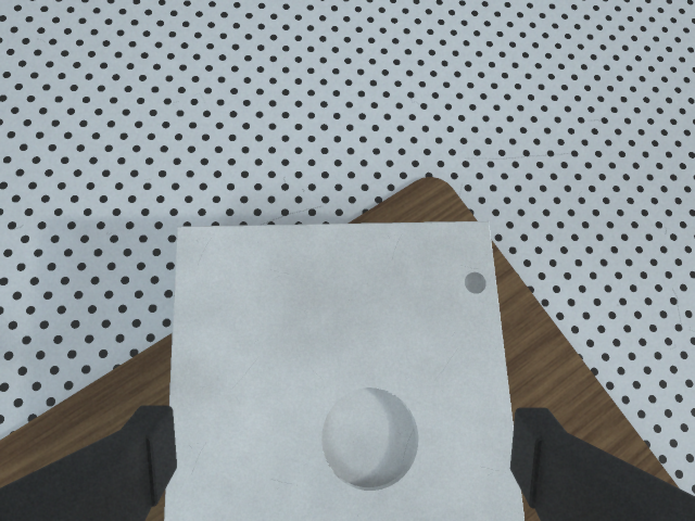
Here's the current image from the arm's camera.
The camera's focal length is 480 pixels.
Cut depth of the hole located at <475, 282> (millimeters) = 5
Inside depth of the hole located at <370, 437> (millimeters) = 6
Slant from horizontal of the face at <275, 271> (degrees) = 0
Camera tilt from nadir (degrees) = 15
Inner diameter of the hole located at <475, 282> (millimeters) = 10
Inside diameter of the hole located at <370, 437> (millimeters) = 41
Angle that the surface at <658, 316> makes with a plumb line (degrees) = 90
